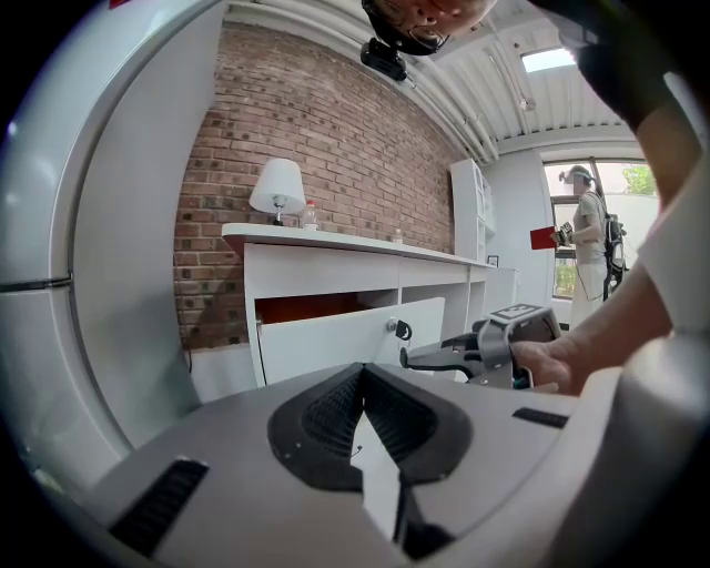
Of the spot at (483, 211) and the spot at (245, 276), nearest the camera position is the spot at (245, 276).
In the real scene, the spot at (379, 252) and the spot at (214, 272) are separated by 66 centimeters, point to point.
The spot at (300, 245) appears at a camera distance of 24 centimeters.
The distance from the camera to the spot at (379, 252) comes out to 32 centimeters.
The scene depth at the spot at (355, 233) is 94 centimeters.
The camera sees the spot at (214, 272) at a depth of 56 centimeters.
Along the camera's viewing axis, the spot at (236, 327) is 62 centimeters out.
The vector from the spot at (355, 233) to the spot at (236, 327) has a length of 77 centimeters.
